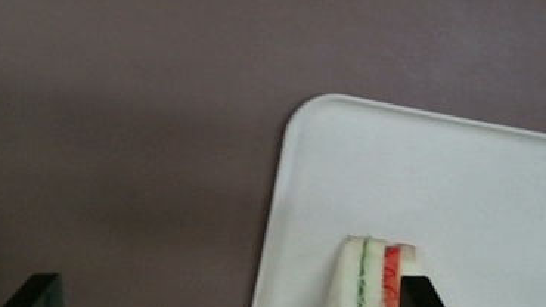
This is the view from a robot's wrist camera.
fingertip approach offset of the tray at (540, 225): 222 mm
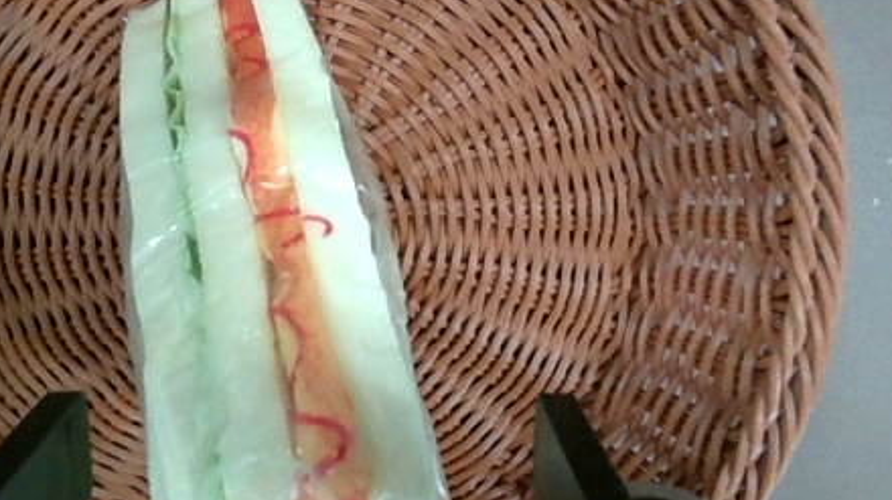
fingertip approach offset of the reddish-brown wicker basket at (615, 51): 83 mm
